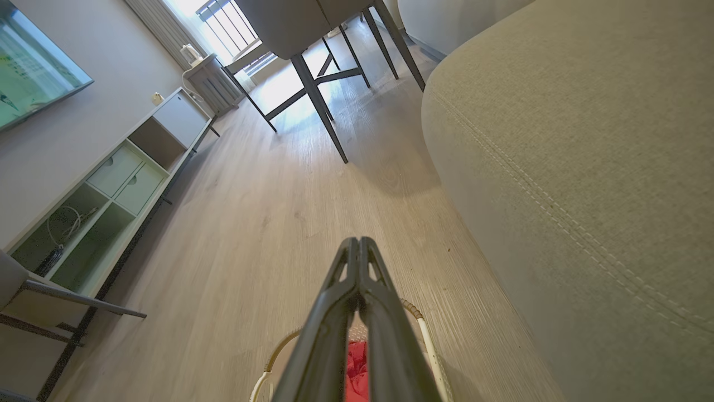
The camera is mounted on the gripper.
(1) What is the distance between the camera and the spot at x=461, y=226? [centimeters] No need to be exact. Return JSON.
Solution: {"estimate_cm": 64}
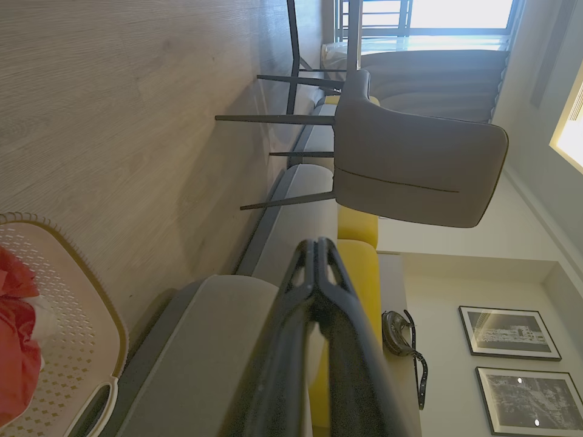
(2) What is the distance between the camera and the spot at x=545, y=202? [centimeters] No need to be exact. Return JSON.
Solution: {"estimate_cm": 296}
